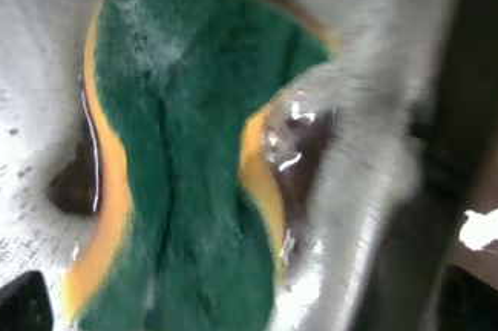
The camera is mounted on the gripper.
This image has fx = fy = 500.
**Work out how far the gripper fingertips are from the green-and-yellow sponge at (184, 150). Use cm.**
5.3

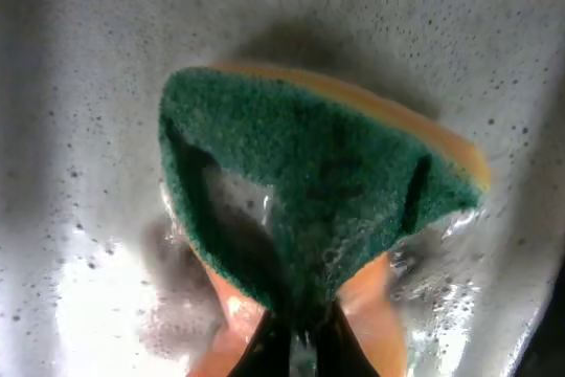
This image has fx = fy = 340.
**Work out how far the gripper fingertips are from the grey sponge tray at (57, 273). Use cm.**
7.7

